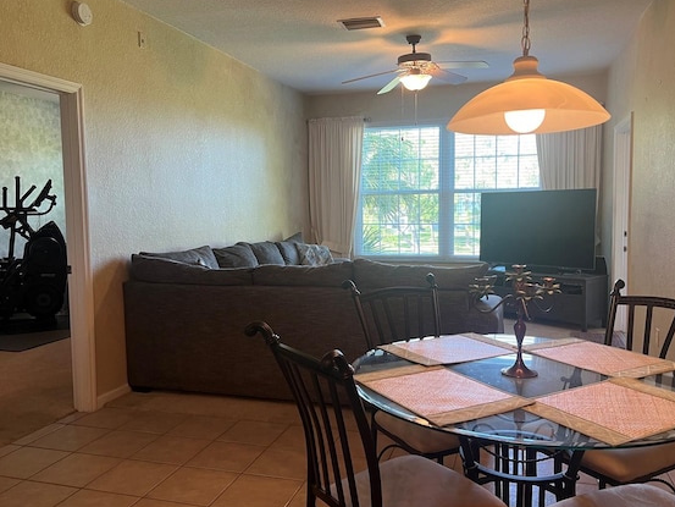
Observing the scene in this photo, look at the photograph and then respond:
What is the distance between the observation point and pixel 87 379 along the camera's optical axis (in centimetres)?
353

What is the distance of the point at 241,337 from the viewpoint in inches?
142

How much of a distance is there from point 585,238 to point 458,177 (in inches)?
69.1

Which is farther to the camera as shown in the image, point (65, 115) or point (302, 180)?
point (302, 180)

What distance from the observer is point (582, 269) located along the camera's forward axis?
5.57 meters

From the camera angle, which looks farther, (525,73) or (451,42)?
(451,42)

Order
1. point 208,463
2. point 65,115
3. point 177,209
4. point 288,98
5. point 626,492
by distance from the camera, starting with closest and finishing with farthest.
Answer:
point 626,492 → point 208,463 → point 65,115 → point 177,209 → point 288,98

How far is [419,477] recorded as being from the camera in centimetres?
171

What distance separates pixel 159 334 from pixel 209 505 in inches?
62.0

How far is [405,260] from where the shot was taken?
705 cm

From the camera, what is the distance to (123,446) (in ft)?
9.93

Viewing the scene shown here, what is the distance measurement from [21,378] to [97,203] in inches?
66.1

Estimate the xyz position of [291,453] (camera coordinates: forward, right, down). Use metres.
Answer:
(2.90, -0.24, 1.02)

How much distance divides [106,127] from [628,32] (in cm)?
407

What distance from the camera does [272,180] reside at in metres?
6.19

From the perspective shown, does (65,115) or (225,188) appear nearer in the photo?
(65,115)

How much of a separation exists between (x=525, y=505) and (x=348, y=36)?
12.2ft

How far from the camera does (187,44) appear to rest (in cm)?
448

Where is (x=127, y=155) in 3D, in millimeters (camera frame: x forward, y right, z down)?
(3821, -1431, -666)

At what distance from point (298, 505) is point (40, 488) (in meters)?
1.21

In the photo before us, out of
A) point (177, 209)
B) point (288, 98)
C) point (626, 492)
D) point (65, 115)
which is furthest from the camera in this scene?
point (288, 98)

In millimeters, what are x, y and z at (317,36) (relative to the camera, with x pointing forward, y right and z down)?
(4513, -158, -1748)

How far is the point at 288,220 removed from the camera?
6638mm
